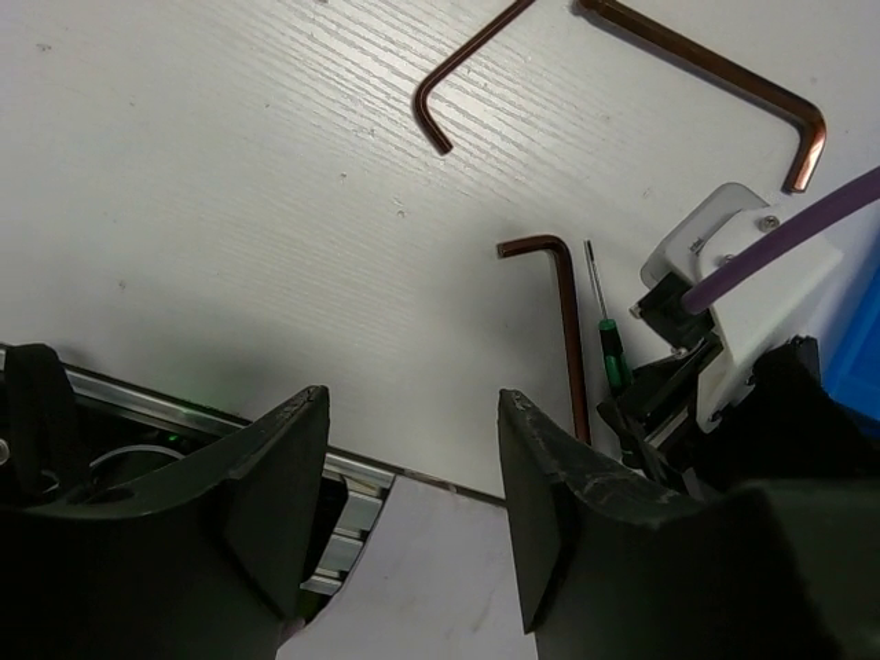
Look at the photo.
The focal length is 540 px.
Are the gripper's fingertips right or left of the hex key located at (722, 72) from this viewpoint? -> left
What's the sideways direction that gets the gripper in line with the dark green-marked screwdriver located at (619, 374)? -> right
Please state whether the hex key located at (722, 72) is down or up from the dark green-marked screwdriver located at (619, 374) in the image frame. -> up
